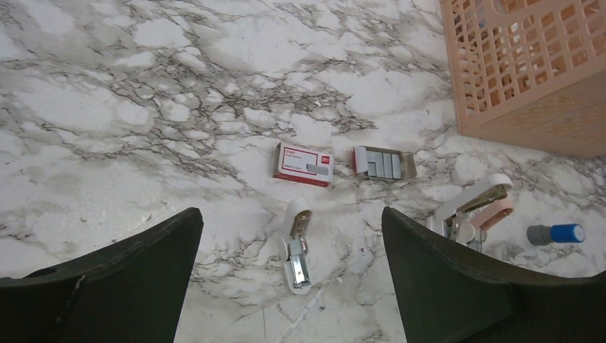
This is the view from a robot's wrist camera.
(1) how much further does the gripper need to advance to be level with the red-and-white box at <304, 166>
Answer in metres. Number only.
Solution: 0.158
